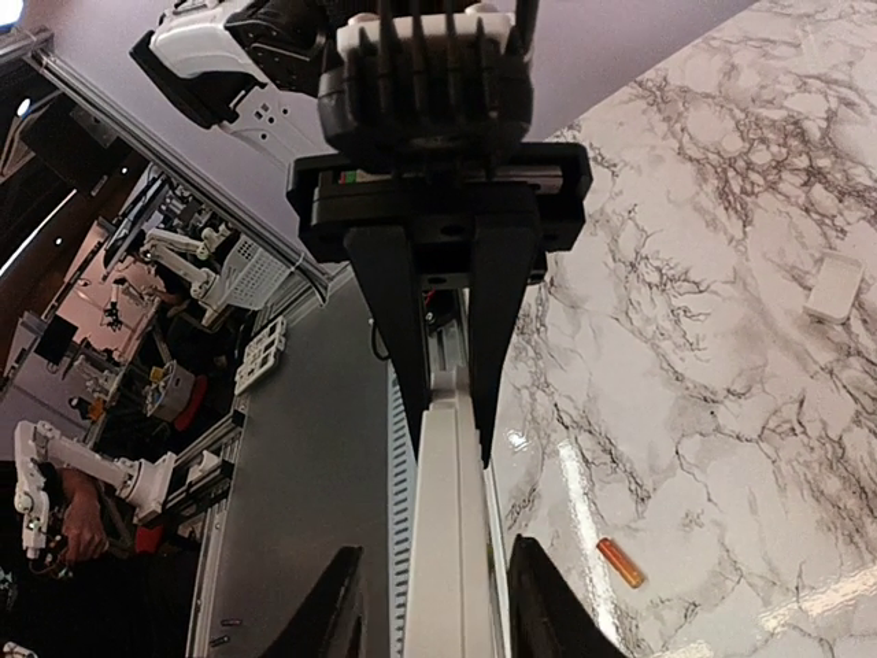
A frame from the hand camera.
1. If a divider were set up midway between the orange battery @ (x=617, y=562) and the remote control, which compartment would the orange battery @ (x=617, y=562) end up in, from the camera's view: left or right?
right
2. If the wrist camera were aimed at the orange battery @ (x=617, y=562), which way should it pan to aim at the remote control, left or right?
left
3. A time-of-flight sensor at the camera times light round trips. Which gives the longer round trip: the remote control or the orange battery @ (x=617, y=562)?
the orange battery
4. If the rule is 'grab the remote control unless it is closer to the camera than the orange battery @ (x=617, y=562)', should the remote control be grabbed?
no
